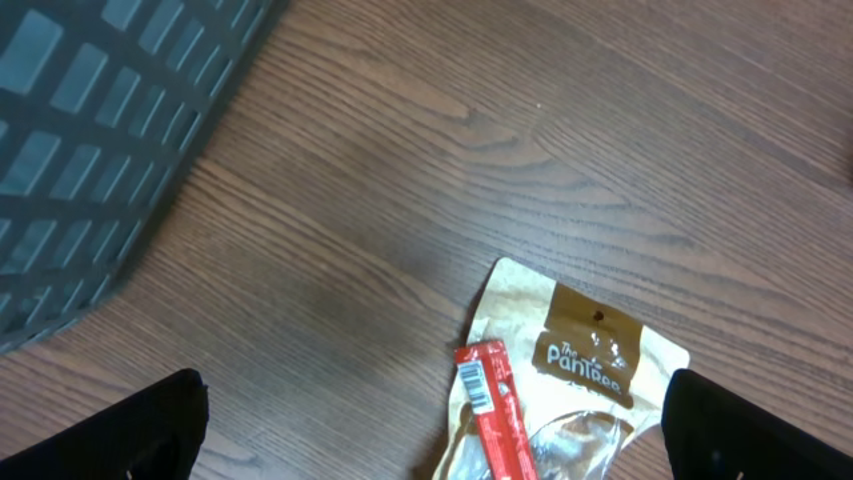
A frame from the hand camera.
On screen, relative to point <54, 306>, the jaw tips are lower.
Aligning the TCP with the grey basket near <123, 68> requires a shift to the left.
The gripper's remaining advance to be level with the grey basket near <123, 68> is 0.11 m.
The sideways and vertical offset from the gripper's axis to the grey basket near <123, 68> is 0.12 m to the left and 0.06 m up.
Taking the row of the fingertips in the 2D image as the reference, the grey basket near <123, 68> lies above it.
